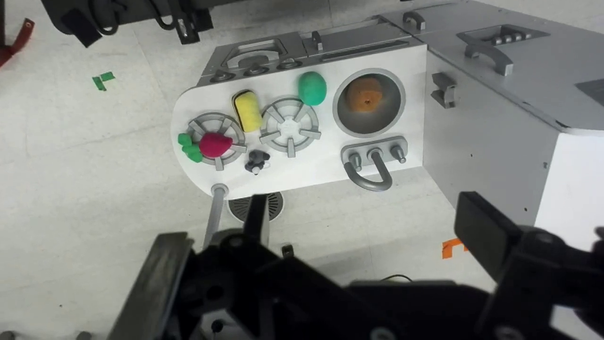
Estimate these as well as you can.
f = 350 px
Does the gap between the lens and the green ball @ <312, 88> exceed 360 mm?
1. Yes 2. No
1. Yes
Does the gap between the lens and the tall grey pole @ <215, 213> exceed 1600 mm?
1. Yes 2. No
2. No
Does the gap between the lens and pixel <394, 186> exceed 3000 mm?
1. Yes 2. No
2. No
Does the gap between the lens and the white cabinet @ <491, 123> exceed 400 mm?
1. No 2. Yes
2. Yes
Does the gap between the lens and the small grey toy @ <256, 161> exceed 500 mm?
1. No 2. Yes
2. Yes
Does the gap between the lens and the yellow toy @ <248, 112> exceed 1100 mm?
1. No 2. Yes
1. No
